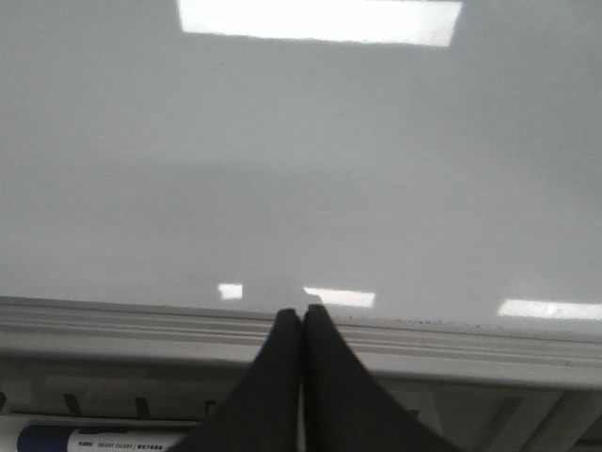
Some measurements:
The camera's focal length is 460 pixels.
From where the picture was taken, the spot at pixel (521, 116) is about 20 cm away.
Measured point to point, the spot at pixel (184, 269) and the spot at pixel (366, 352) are 8 cm apart.
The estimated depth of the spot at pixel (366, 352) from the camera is 17 cm.
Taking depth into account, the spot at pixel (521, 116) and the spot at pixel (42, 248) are 20 cm apart.
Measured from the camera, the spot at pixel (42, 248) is 18 cm away.
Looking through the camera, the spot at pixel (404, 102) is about 19 cm away.
